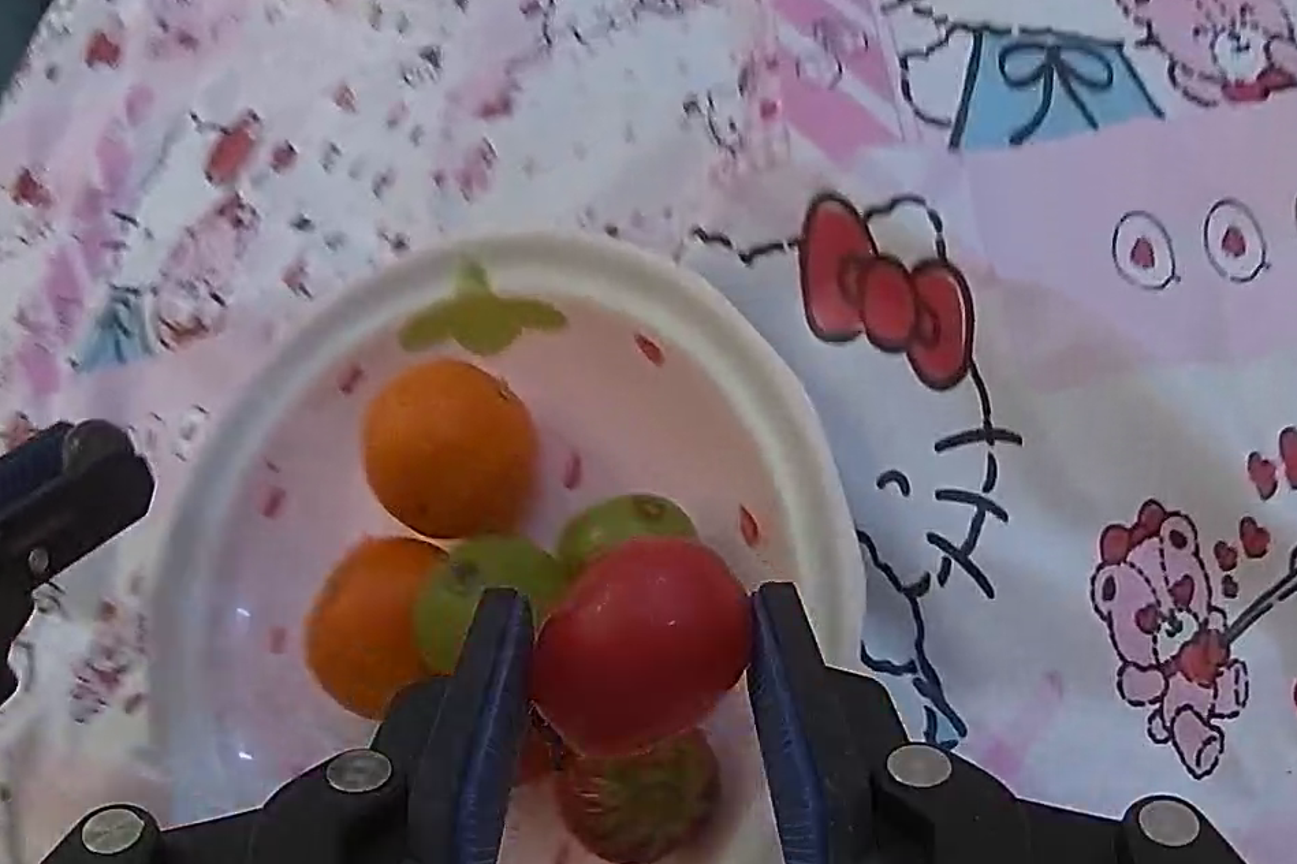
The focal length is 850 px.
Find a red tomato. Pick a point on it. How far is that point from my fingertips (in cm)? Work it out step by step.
Where the fingertips would meet: at (645, 630), depth ≈ 12.9 cm
Red tomato: at (645, 639), depth ≈ 11.2 cm
Forward = object depth − fingertip depth = 11.2 − 12.9 = -1.7 cm
Right of the fingertips ≈ 0.0 cm
Down from the fingertips ≈ -0.4 cm
Straight-line distance = √(forward² + right² + down²) = √((-1.7)² + 0.0² + (-0.4)²) = 1.7 cm
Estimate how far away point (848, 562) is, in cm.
14.8
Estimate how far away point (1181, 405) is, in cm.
13.6
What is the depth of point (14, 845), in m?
0.217
